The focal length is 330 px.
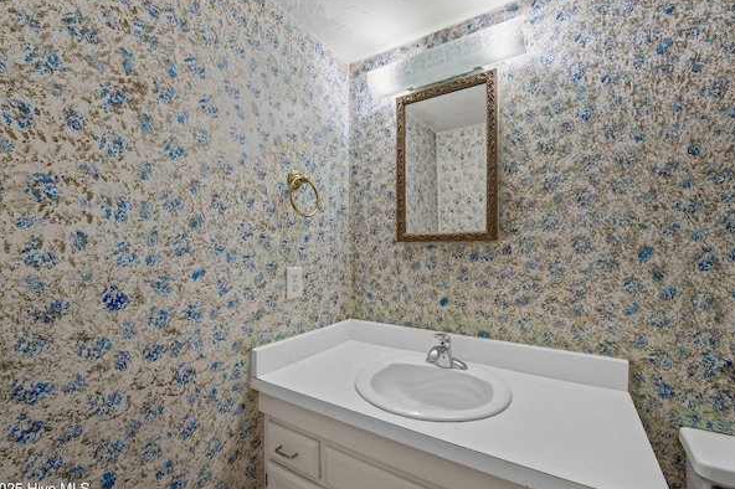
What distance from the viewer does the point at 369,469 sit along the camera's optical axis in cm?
90

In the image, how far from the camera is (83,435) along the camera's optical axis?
0.81 meters

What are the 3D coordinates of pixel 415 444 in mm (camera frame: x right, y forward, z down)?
(120, 816, 500)

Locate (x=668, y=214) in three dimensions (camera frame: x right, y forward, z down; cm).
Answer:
(91, 98, -9)

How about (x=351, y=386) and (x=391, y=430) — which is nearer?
(x=391, y=430)

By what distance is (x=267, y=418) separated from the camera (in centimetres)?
117

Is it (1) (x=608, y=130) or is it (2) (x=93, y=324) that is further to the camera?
(1) (x=608, y=130)

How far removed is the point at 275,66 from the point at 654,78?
1.30 metres

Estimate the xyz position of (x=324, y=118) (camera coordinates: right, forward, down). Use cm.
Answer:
(-19, 154, -58)

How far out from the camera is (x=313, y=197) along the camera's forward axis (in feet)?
4.85

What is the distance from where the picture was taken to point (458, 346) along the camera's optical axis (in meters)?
1.31

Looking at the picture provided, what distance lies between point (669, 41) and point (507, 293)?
3.04ft

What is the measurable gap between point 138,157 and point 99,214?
18 centimetres

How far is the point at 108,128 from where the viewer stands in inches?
34.1

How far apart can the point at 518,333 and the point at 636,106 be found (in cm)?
84

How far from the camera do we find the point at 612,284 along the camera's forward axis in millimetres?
1063

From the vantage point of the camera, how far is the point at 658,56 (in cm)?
101

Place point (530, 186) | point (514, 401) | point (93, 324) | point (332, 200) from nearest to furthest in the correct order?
point (93, 324)
point (514, 401)
point (530, 186)
point (332, 200)

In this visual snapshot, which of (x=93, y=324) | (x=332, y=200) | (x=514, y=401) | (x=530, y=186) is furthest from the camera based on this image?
(x=332, y=200)

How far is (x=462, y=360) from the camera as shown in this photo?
4.28ft

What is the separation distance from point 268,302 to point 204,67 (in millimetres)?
822

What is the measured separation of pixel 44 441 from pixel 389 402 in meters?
0.80
